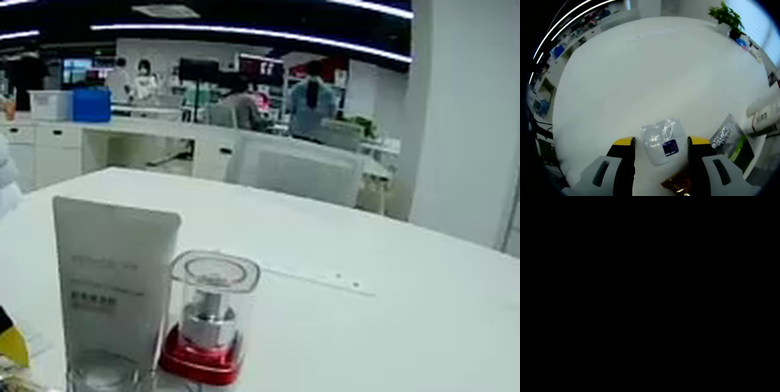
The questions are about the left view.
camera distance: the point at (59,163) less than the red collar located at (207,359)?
no
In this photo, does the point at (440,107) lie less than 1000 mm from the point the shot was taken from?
no
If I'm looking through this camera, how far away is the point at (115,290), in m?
Approximately 0.176 m.
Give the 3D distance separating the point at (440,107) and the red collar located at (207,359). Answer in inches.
approx 107.3 in
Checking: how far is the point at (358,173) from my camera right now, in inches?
51.4 in or so.
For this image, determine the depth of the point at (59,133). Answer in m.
Maybe 2.624 m.
